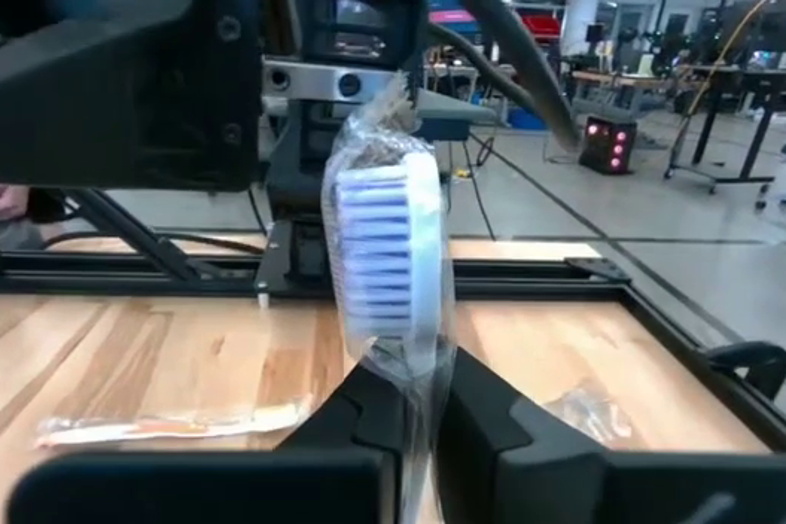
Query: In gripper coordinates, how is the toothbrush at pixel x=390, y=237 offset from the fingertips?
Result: left: 0.7 cm, up: 3.2 cm and back: 1.6 cm
